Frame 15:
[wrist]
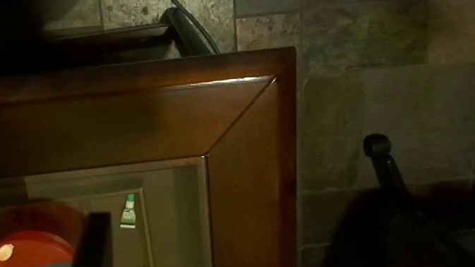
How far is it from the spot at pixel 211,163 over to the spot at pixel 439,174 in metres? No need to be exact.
The spot at pixel 439,174 lies at a distance from the spot at pixel 211,163 of about 1.1 metres.

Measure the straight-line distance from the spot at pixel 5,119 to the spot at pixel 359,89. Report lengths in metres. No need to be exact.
The real-world distance between the spot at pixel 5,119 and the spot at pixel 359,89 is approximately 1.1 metres.

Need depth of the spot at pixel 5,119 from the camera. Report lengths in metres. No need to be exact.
The z-distance from the camera to the spot at pixel 5,119 is 0.4 metres.

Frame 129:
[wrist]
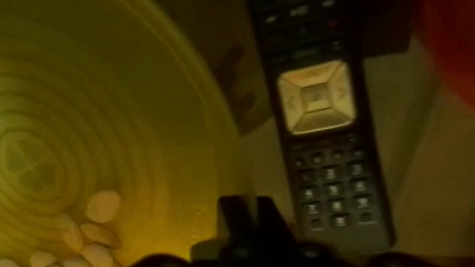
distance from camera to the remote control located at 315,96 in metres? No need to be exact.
The range from the camera to the remote control located at 315,96 is 0.3 metres.

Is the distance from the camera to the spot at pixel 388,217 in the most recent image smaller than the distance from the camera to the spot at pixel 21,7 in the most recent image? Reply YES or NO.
NO

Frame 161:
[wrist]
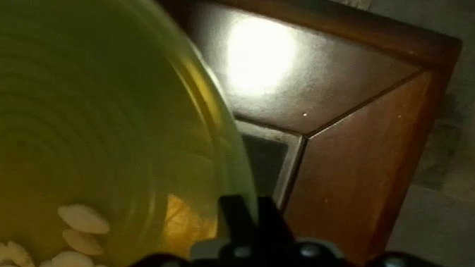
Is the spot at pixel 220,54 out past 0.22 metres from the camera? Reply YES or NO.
YES

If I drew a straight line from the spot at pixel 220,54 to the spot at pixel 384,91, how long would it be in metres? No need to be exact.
The real-world distance between the spot at pixel 220,54 and the spot at pixel 384,91 is approximately 0.1 metres.

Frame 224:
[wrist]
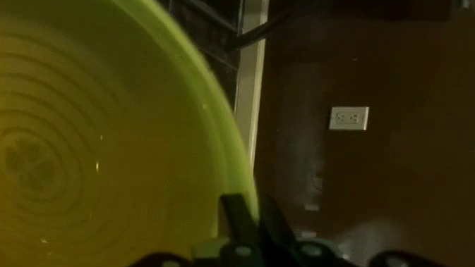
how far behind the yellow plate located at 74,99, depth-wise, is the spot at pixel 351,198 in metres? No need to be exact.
The additional distance from the camera to the spot at pixel 351,198, beyond the yellow plate located at 74,99, is 1.3 metres.

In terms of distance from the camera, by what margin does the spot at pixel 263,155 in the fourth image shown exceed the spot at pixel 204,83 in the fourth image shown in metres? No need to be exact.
Along the optical axis, the spot at pixel 263,155 in the fourth image shown is offset behind the spot at pixel 204,83 in the fourth image shown by 1.5 metres.

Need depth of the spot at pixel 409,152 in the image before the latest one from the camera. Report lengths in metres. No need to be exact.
The z-distance from the camera to the spot at pixel 409,152 in the image before the latest one is 0.4 metres.

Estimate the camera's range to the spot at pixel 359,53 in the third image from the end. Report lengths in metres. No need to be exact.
Measured from the camera, the spot at pixel 359,53 in the third image from the end is 0.3 metres away.

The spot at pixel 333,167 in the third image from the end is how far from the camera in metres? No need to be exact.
The distance between the lens and the spot at pixel 333,167 in the third image from the end is 0.3 metres.

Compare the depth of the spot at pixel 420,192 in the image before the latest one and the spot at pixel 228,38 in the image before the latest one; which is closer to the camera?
In the depth comparison of the spot at pixel 420,192 in the image before the latest one and the spot at pixel 228,38 in the image before the latest one, the closer one is the spot at pixel 228,38 in the image before the latest one.

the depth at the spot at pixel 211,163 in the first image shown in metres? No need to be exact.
The camera is separated from the spot at pixel 211,163 in the first image shown by 0.5 metres.

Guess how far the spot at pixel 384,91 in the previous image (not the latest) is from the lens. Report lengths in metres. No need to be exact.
The spot at pixel 384,91 in the previous image (not the latest) has a depth from the camera of 0.4 metres.

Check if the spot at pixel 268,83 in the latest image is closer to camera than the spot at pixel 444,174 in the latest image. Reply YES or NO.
NO

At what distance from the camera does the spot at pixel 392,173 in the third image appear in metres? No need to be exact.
Along the camera's viewing axis, the spot at pixel 392,173 in the third image is 0.4 metres out.

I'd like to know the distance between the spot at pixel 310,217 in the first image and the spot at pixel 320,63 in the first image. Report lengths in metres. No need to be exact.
A string stretched from the spot at pixel 310,217 in the first image to the spot at pixel 320,63 in the first image would measure 0.4 metres.

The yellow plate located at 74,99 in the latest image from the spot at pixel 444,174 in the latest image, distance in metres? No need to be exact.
The straight-line distance between the yellow plate located at 74,99 in the latest image and the spot at pixel 444,174 in the latest image is 1.4 metres.

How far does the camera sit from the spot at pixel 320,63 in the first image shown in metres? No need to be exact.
Along the camera's viewing axis, the spot at pixel 320,63 in the first image shown is 1.3 metres out.

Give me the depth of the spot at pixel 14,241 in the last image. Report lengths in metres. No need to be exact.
Looking through the camera, the spot at pixel 14,241 in the last image is about 0.2 metres away.

